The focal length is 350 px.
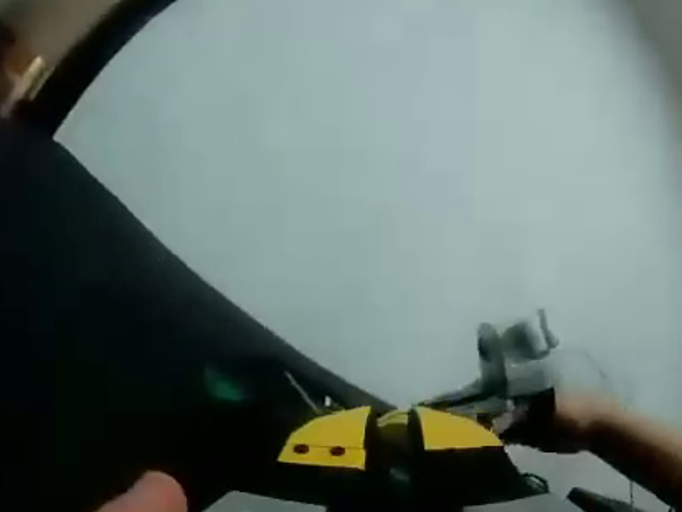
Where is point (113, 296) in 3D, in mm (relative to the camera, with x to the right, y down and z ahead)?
(-189, 32, 241)

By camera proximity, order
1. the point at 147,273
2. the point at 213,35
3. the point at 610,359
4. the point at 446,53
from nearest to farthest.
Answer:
the point at 147,273, the point at 213,35, the point at 446,53, the point at 610,359

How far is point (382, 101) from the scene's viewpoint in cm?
59.6

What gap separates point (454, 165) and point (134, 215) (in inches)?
23.59

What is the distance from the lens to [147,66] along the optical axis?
0.480 m

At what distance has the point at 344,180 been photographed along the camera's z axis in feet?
1.965

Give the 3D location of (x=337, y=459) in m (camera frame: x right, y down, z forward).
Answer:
(-0.003, 0.049, 0.074)

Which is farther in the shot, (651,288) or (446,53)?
(651,288)

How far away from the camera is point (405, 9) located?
1.904 feet

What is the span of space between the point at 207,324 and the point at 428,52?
62.8cm

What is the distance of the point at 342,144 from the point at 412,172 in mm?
141

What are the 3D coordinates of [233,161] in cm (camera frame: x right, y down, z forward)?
(-18.2, -15.4, 54.8)

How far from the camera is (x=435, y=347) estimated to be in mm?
682

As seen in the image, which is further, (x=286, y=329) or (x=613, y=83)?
(x=613, y=83)

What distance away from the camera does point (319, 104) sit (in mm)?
570

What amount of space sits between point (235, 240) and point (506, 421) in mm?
475

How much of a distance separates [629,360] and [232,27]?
153.4 cm

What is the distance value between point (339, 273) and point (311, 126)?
0.260 m

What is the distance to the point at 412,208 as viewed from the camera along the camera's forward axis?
635 mm

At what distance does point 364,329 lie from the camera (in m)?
0.640

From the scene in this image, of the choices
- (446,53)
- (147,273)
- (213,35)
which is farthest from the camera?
(446,53)

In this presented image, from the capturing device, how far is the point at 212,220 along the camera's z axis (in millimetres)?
551

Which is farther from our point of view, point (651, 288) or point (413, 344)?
point (651, 288)
